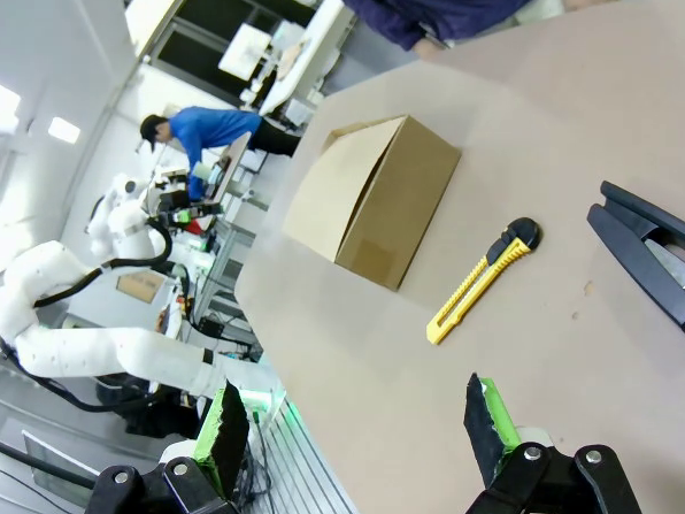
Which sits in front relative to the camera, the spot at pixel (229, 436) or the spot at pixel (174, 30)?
spot at pixel (229, 436)

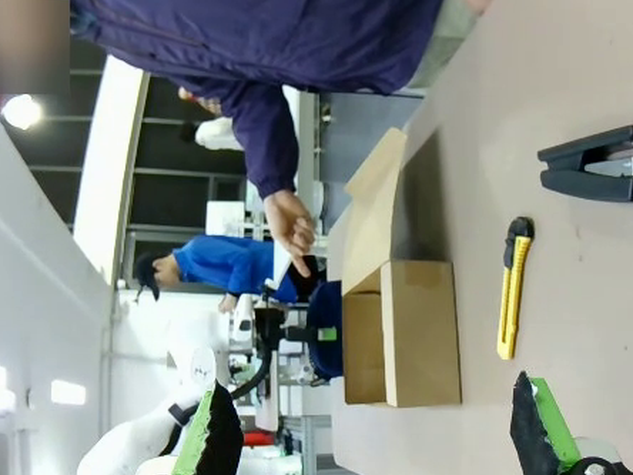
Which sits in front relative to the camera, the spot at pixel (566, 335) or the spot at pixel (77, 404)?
spot at pixel (566, 335)

